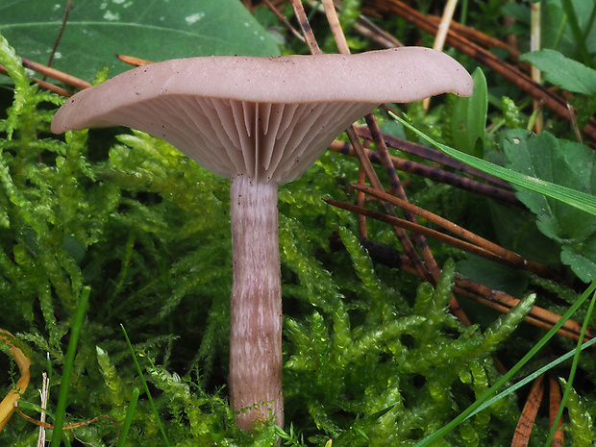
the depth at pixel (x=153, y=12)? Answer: Its depth is about 11.0 centimetres.
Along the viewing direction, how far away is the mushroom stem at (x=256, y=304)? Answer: 8.6 centimetres from the camera.
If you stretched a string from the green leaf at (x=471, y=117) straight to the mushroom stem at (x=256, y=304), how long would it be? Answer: Around 3.7 centimetres.
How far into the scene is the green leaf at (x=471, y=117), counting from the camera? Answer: It's about 10.3 centimetres away.
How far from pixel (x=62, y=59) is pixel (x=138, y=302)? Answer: approx 3.3 centimetres
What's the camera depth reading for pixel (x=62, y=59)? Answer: Depth: 10.9 centimetres.
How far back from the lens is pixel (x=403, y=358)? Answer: That's 9.1 centimetres.
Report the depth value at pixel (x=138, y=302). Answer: Depth: 10.7 centimetres.
